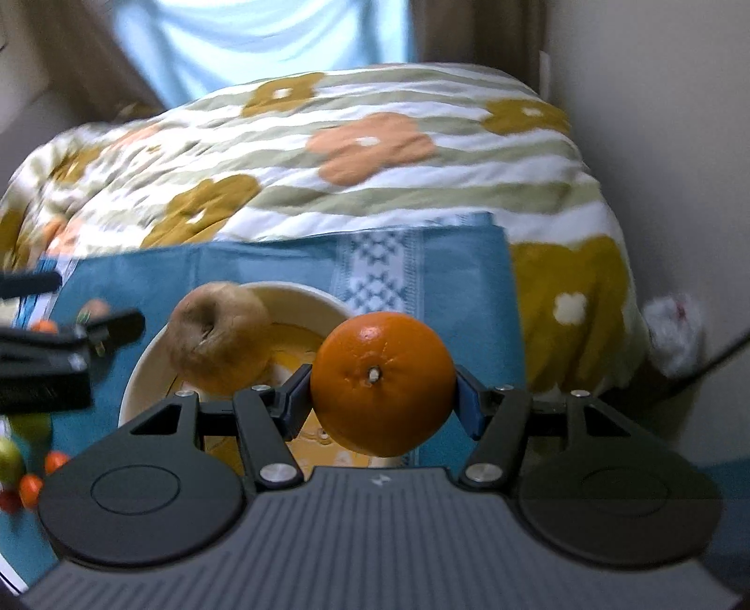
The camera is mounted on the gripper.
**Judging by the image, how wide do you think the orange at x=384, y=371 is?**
approx. 51 mm

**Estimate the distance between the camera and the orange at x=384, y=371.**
approx. 112 mm

